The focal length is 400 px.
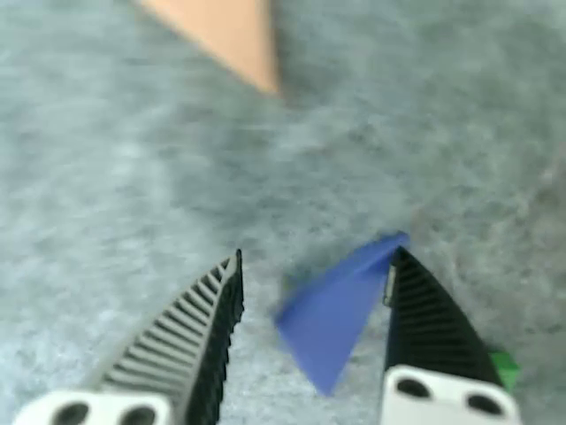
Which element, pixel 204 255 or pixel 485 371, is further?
pixel 204 255

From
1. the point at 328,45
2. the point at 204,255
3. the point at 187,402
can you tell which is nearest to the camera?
the point at 187,402

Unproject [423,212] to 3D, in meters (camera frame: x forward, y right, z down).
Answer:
(0.115, 0.041, -0.001)

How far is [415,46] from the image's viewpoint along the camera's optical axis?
9.5cm

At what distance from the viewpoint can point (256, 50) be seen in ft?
0.301

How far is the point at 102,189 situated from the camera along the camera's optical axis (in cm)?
11.1

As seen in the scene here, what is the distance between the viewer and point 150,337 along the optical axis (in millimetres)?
90

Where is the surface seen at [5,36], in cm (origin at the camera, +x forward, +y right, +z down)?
(9.3, -6.5, -4.2)

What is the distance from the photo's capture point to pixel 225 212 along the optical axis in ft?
0.374

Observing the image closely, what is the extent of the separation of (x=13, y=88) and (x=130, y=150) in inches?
1.20

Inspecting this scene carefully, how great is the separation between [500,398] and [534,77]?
75 millimetres

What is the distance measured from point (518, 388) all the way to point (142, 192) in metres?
0.152

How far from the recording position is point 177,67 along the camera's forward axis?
97mm

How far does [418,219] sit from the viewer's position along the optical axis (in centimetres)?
11.6

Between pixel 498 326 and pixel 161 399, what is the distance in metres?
0.114

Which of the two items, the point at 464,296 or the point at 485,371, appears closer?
the point at 485,371

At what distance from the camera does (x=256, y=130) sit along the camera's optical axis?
104mm

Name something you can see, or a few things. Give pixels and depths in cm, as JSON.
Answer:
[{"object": "dark blue triangle", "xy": [340, 305], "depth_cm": 12.4}, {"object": "tan triangle", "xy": [225, 35], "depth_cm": 9.1}]
